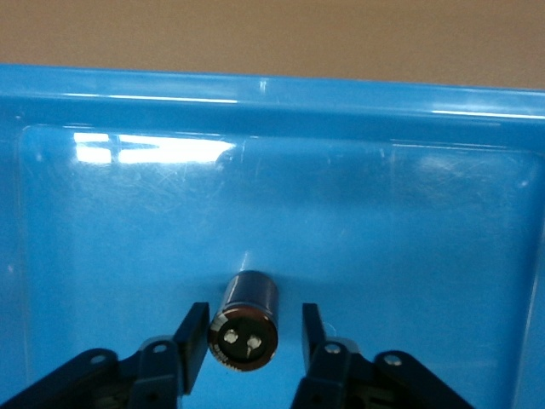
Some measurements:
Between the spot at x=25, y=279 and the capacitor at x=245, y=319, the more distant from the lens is the spot at x=25, y=279.
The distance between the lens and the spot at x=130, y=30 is 16.8 cm.
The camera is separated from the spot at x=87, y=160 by 17.6 cm.
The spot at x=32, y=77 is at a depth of 14.1 cm.
